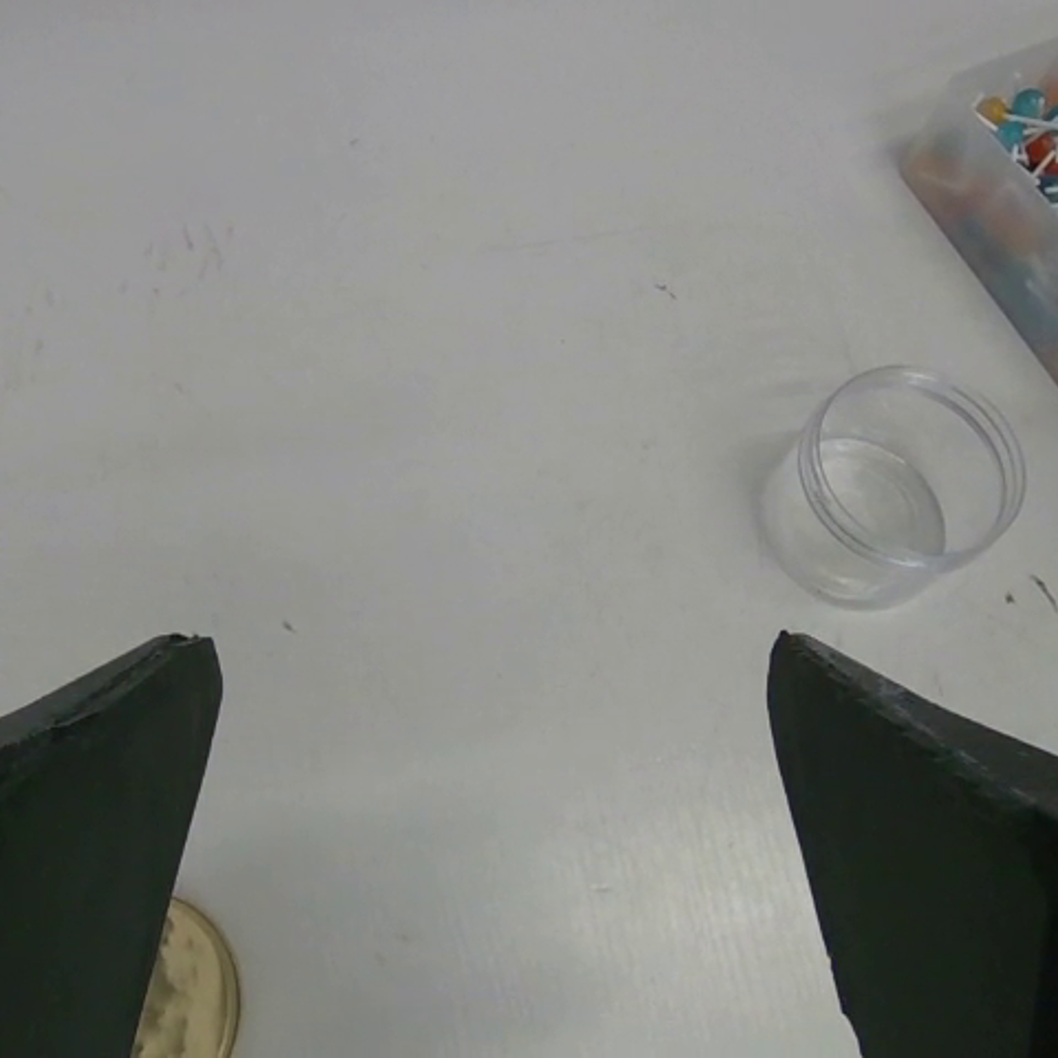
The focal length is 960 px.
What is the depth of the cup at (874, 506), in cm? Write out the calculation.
Physical size ≈ 10.4 cm
Endpoints: (799, 583), (982, 399)
Size in the image = √((982 − 799)² + (583 − 399)²) = 260 px
Depth = focal length × physical size ÷ size in the image = 960 × 10.4 ÷ 260 = 38.4 cm
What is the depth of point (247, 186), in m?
0.485
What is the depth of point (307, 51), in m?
0.519
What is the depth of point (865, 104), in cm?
50.3
